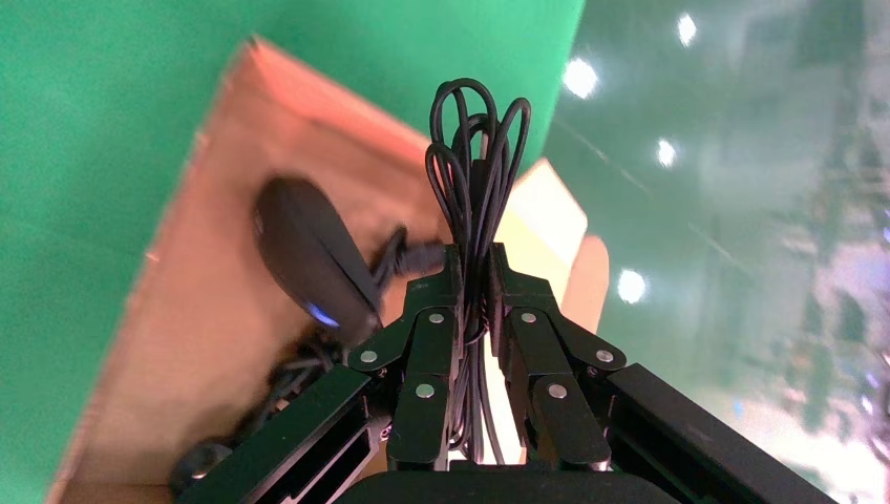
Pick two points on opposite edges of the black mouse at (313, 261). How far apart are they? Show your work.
Real size ≈ 4.8 cm
Opposite edges: (277, 283), (353, 239)
Apparent size = √((353 − 277)² + (283 − 239)²) = 88 px
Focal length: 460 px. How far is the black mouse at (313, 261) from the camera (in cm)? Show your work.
Depth = focal length × real size ÷ apparent size = 460 × 4.8 ÷ 88 = 25.1 cm
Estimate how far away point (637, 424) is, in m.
0.09
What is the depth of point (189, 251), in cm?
24.0
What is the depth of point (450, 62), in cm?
34.6
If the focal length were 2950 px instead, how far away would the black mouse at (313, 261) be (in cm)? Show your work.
Depth = focal length × real size ÷ apparent size = 2950 × 4.8 ÷ 88 = 160.9 cm
